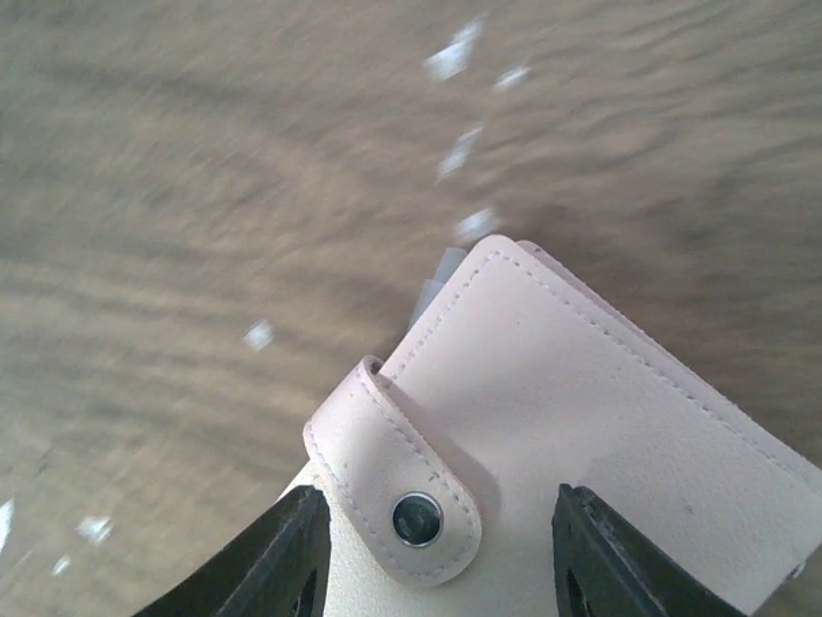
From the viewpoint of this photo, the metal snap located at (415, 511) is 4 inches away.
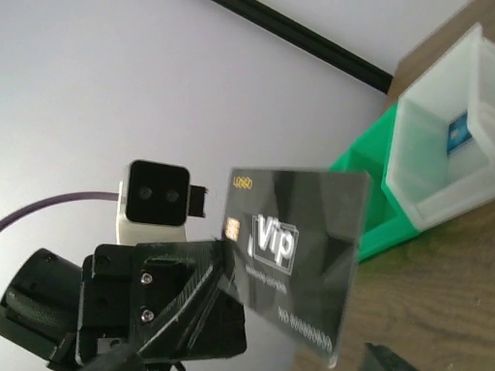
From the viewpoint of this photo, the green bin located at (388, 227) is 18 inches away.
